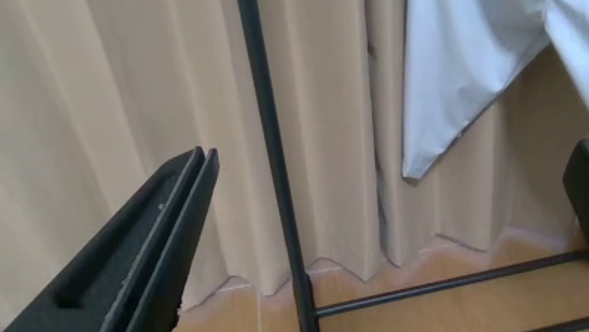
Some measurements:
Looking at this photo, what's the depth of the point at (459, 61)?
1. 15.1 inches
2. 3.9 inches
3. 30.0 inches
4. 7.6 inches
3. 30.0 inches
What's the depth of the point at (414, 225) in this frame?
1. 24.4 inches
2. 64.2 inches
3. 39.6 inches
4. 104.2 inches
3. 39.6 inches
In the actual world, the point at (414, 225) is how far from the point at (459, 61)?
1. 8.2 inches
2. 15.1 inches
2. 15.1 inches
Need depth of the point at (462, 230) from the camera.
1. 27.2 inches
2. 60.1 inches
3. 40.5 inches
3. 40.5 inches
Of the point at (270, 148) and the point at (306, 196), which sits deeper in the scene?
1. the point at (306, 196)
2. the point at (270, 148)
1. the point at (306, 196)
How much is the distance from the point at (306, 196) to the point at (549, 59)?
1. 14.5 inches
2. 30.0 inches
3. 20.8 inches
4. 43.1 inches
3. 20.8 inches
